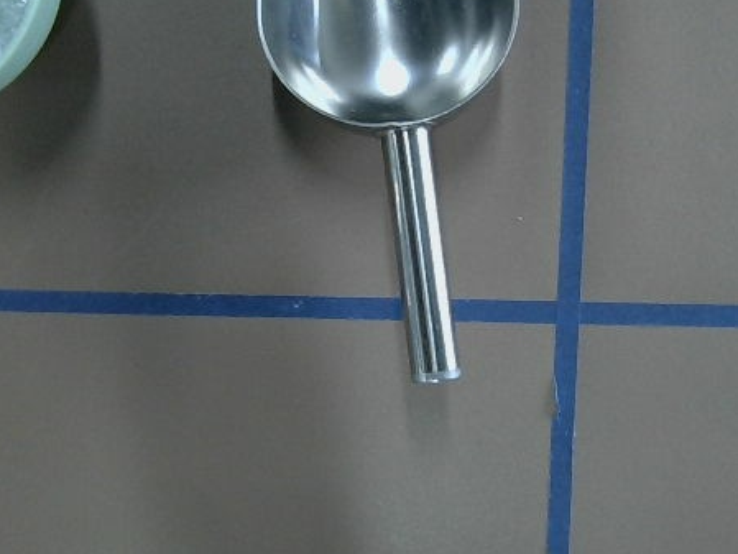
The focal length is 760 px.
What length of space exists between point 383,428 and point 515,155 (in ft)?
0.433

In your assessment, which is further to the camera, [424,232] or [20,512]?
[20,512]

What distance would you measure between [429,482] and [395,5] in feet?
0.663

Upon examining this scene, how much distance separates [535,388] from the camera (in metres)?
0.332

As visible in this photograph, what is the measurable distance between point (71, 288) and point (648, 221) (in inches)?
9.93

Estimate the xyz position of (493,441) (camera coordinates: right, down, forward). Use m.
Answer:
(0.055, 0.072, 0.335)

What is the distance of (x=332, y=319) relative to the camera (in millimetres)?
333

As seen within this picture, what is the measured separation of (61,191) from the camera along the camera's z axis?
1.091 ft

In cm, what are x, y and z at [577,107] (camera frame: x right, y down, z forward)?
(8.8, -7.2, 31.9)

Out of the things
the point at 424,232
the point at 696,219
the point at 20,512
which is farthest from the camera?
the point at 20,512

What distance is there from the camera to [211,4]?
322mm

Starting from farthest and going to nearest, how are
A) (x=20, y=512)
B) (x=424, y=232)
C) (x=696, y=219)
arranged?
(x=20, y=512) > (x=696, y=219) > (x=424, y=232)

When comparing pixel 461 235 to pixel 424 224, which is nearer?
pixel 424 224

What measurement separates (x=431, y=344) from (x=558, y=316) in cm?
8.0

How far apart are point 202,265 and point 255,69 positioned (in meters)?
0.087

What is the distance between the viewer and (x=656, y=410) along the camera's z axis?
1.082 ft

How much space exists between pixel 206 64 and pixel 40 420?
0.571 ft

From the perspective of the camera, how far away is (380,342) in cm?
33.3

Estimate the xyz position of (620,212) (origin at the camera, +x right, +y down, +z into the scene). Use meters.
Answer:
(0.107, -0.027, 0.323)

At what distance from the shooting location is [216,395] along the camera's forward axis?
1.111ft

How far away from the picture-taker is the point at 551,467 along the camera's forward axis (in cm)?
33.5

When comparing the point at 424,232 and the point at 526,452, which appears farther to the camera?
the point at 526,452

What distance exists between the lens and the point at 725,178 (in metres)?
0.319
